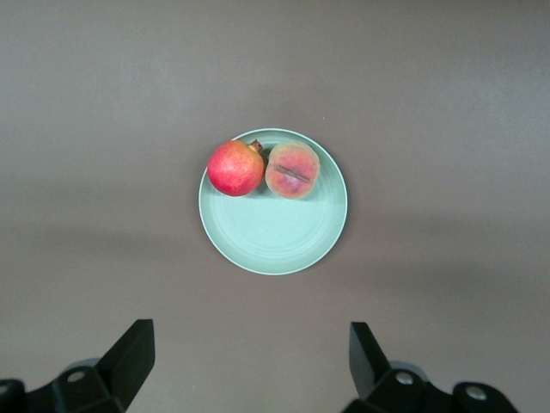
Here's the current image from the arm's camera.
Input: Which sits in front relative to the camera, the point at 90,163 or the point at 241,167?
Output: point at 241,167
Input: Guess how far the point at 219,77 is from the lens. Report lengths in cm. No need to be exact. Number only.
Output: 50
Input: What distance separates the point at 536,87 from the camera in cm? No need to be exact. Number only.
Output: 46
